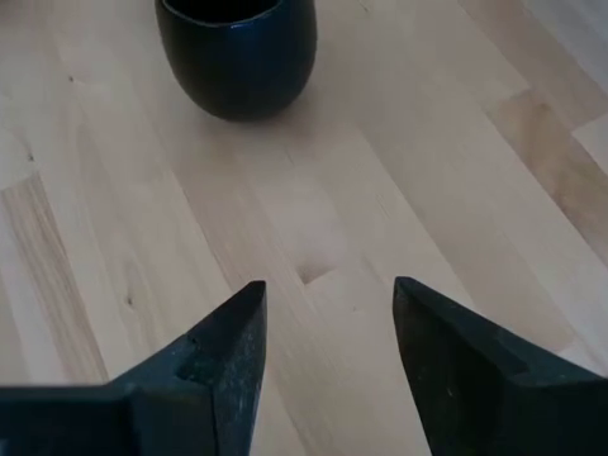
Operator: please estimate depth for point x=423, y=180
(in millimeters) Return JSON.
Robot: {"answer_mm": 305}
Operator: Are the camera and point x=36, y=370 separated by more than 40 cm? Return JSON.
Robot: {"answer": false}
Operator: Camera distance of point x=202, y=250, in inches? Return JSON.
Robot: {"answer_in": 11}
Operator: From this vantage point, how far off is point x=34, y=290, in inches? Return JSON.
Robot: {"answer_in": 11}
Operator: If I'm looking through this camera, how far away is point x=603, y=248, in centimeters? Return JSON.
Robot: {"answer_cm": 29}
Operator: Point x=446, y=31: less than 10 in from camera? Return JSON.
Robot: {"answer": false}
